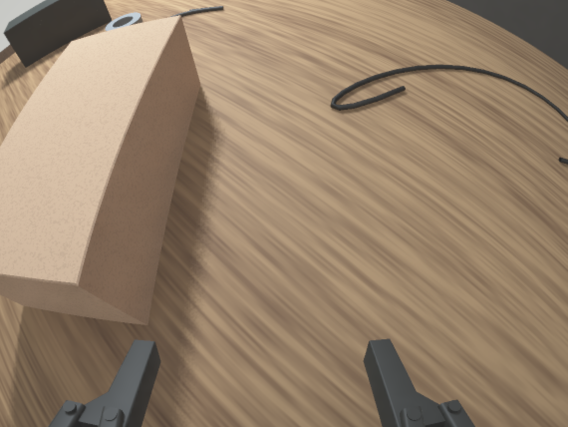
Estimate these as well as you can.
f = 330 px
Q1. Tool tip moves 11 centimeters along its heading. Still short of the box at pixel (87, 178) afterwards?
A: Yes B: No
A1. B

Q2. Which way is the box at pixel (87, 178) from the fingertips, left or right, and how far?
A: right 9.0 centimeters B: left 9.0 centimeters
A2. B

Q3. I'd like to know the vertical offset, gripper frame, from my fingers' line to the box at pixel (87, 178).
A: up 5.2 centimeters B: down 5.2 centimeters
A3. A

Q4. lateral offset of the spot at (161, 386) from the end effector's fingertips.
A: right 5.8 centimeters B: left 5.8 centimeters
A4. B

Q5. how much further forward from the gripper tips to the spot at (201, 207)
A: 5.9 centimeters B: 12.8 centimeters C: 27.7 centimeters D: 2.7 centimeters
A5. B

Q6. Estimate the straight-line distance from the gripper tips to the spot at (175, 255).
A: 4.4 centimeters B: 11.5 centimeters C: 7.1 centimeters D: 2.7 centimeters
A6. B

